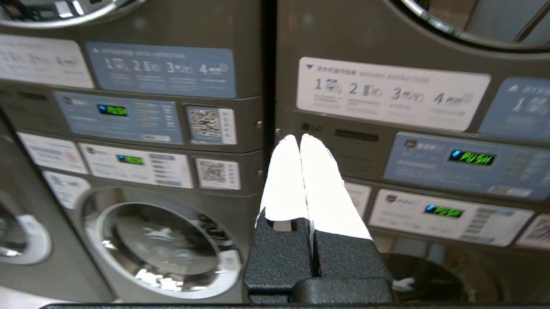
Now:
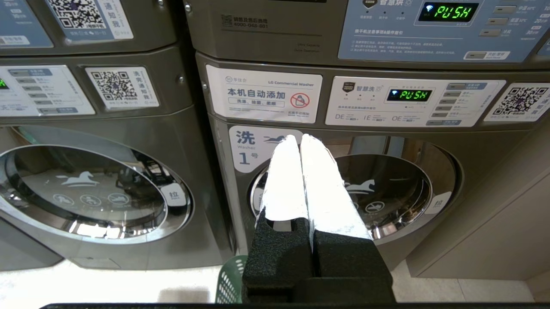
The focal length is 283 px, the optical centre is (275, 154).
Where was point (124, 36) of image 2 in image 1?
[230, 142]
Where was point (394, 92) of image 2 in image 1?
[430, 207]
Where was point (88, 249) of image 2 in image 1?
[144, 295]
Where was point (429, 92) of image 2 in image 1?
[461, 211]
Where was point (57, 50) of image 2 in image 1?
[184, 146]
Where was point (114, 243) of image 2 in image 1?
[169, 294]
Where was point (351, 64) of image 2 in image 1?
[394, 182]
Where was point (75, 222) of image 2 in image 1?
[144, 269]
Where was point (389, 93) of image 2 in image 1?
[426, 208]
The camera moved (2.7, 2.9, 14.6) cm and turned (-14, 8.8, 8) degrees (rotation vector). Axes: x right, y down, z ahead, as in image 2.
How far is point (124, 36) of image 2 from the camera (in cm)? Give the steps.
Match in image 1: (230, 142)
Lens distortion: small
Without the rotation = (230, 142) rotated by (14, -8.8, -8) degrees = (175, 79)
Shift in x = 175 - 124 = 51 px
Pixels from centre = 175 - 275 = -100 px
Depth = (focal length * move right - pixels from centre * move ahead) / shift = (283 * 2.7 - (-100) * 14.6) / 51 = (764.1 - (-1460)) / 51 = 2224.1 / 51 = 43.6 cm
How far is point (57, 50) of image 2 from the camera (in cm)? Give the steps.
Match in image 1: (184, 146)
Lens distortion: small
Without the rotation = (184, 146) rotated by (14, -8.8, -8) degrees = (124, 90)
Shift in x = 124 - 57 = 67 px
Pixels from centre = 124 - 275 = -151 px
Depth = (focal length * move right - pixels from centre * move ahead) / shift = (283 * 2.7 - (-151) * 14.6) / 67 = (764.1 - (-2204.6)) / 67 = 2968.7 / 67 = 44.3 cm
